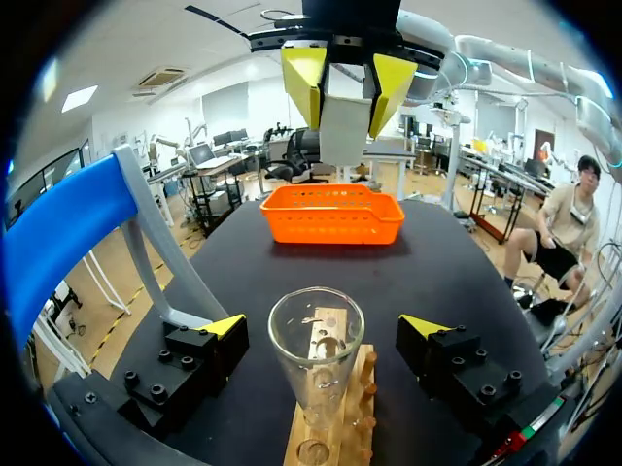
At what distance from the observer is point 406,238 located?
1.461 feet

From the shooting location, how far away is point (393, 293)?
1.021 ft

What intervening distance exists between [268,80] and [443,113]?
448.9 cm

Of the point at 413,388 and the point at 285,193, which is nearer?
the point at 413,388

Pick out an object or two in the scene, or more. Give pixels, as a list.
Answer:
- glass test tube (316, 358)

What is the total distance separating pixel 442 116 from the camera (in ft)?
5.327

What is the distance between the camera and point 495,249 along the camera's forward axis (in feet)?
5.201

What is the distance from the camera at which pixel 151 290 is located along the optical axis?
8.64 inches

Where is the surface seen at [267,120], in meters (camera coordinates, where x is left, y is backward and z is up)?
(1.380, -4.556, 3.160)

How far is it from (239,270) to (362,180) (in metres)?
2.352

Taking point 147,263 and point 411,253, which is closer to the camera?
point 147,263

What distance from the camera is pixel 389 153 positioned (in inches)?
60.51

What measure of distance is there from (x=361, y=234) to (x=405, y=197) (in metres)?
2.191

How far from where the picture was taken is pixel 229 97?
165.19 inches

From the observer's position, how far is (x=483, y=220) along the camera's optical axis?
1924 mm

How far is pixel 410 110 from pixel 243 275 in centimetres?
547.2

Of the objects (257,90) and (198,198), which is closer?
(198,198)

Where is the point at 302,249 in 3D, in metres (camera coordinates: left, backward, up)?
(0.038, -0.426, -0.015)
